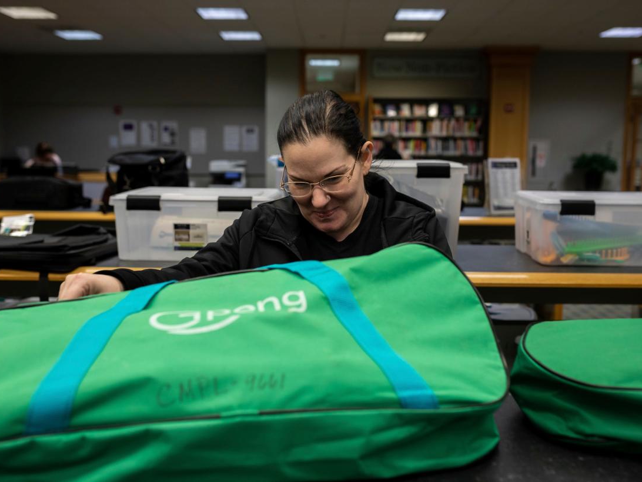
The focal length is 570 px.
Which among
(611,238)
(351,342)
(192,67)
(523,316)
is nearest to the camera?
(351,342)

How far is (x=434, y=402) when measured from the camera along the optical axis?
0.57m

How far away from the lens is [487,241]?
3.78 metres

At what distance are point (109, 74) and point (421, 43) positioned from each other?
5.06 metres

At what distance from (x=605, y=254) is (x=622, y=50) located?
815 cm

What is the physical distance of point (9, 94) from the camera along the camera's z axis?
31.1ft

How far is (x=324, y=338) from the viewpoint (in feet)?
2.01

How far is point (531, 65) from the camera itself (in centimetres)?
849

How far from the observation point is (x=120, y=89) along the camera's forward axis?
9422mm

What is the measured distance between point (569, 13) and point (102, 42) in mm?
6307

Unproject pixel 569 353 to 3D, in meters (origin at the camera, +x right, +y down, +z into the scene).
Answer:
(0.31, 0.14, 0.71)

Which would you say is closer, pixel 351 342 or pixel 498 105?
pixel 351 342

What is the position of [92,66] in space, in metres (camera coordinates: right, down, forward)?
(-3.76, -2.86, 9.38)

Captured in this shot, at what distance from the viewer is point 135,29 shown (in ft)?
24.5

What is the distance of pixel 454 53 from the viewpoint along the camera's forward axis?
867cm

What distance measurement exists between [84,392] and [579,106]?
9.63 m

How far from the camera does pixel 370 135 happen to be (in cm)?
874

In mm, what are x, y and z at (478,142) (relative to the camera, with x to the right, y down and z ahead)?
(2420, -1519, 8789)

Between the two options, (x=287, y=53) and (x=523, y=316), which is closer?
(x=523, y=316)

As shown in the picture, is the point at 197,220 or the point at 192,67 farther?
the point at 192,67

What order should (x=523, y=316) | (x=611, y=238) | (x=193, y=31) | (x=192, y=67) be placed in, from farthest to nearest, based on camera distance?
(x=192, y=67) > (x=193, y=31) > (x=523, y=316) > (x=611, y=238)

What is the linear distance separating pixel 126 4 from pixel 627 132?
7.42 metres

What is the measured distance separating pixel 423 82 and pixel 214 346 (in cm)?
871
